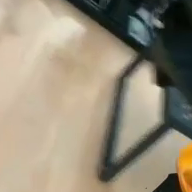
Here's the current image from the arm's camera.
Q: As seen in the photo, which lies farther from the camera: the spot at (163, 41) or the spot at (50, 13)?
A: spot at (50, 13)
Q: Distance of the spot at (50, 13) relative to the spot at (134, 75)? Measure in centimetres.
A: 16.2
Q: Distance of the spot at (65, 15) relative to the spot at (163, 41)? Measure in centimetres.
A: 42.8
